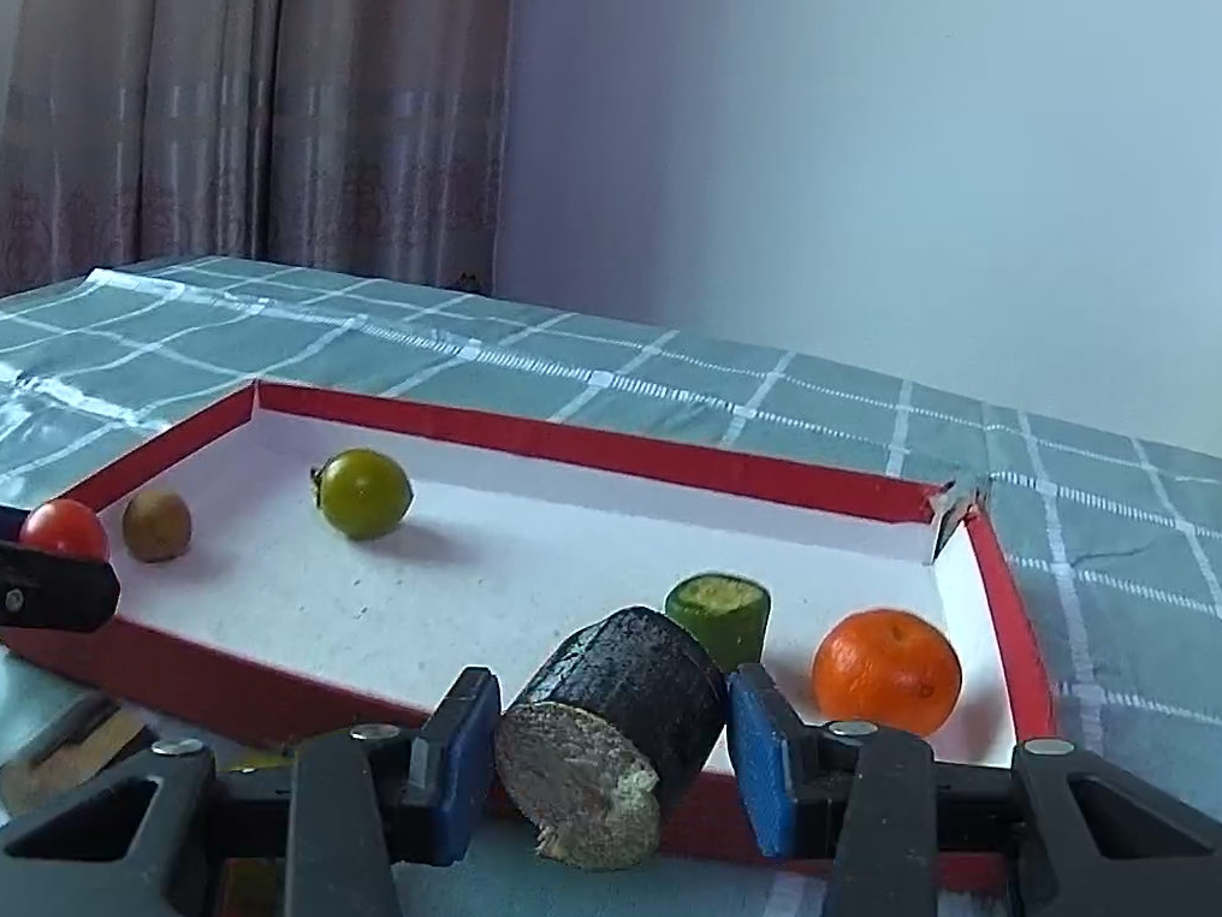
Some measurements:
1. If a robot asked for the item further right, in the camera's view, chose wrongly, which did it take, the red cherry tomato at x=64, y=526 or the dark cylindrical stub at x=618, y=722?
the red cherry tomato
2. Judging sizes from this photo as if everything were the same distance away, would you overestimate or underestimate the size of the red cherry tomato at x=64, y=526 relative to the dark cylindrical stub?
underestimate
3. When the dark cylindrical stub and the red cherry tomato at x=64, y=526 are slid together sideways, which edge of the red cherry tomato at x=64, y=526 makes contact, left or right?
right
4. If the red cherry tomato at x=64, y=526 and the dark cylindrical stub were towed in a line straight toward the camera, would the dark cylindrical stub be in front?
yes
